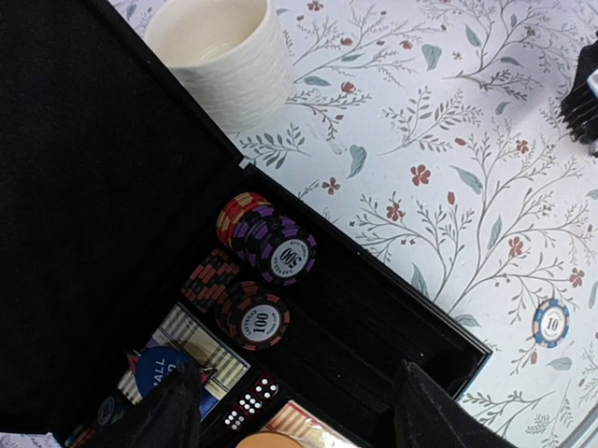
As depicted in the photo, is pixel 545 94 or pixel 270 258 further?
pixel 545 94

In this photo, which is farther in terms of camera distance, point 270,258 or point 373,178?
point 373,178

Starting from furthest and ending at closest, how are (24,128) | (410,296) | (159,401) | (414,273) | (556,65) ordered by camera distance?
1. (556,65)
2. (414,273)
3. (410,296)
4. (24,128)
5. (159,401)

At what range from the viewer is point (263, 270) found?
0.190m

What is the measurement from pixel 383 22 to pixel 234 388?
33.4cm

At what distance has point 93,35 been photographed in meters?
0.108

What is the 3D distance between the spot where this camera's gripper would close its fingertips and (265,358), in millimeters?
109

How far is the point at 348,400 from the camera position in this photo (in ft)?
0.593

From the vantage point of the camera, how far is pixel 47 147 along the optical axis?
11.9 cm

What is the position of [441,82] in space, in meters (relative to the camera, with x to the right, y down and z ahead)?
(0.126, -0.119, 0.240)

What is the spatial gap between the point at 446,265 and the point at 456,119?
4.72 inches

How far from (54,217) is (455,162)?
10.73 inches

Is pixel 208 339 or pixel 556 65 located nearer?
pixel 208 339

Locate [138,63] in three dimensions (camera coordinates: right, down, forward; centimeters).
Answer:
(-7.8, -7.8, 13.2)

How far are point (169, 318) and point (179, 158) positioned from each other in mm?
107

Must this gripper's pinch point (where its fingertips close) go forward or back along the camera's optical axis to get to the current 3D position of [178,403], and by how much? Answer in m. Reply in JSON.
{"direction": "back", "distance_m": 0.019}

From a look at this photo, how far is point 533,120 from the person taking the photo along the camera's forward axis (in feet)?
0.737

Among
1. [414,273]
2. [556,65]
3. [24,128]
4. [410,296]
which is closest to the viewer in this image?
[24,128]

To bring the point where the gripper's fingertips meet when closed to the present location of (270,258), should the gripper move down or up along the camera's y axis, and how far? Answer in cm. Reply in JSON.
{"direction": "up", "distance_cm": 2.9}

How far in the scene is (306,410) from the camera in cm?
17.8

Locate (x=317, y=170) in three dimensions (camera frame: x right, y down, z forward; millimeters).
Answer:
(16, -36, 235)

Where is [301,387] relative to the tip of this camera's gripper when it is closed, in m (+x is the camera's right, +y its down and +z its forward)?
(0.003, 0.056, 0.092)

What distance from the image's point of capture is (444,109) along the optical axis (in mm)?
235

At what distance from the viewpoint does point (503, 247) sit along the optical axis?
20.8 centimetres

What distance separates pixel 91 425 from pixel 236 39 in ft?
1.114

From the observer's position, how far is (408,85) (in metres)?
0.242

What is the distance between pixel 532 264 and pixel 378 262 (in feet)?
0.452
